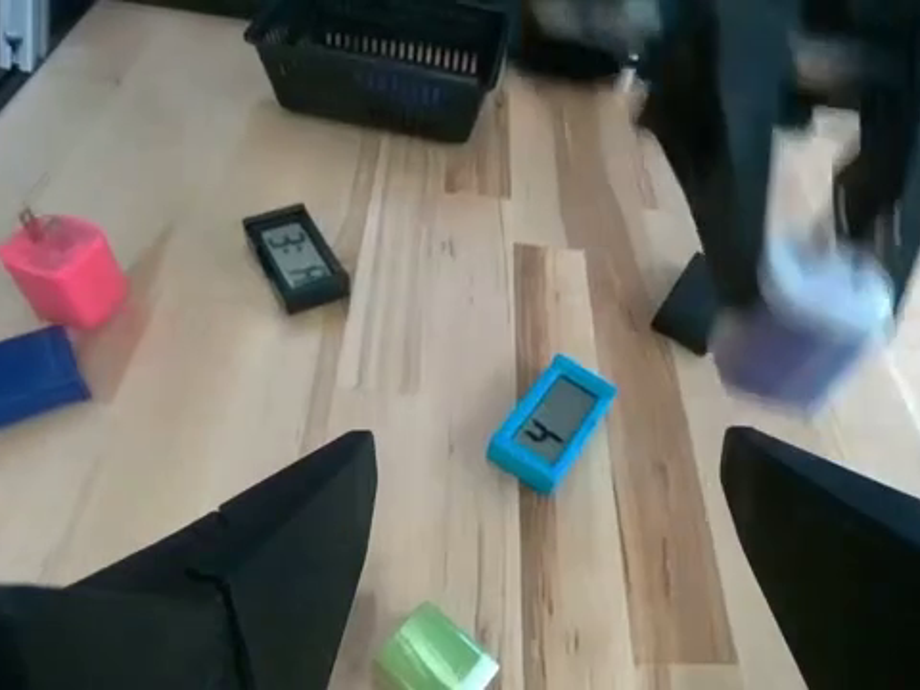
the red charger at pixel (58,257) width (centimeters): 4.1
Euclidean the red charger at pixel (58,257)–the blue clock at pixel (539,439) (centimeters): 22.7
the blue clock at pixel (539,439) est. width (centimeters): 3.5
